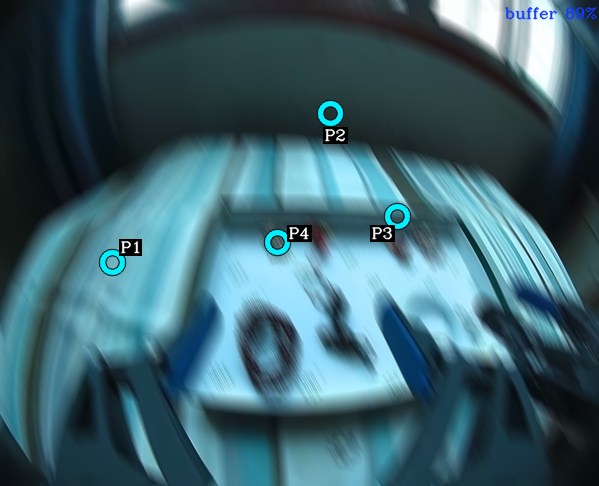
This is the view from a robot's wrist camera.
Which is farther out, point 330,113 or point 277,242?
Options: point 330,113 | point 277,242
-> point 330,113
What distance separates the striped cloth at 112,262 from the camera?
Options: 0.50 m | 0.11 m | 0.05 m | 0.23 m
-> 0.23 m
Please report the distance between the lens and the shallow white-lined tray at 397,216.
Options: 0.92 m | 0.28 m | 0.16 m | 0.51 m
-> 0.28 m
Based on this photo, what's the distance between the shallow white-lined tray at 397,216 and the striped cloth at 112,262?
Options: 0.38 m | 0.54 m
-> 0.38 m
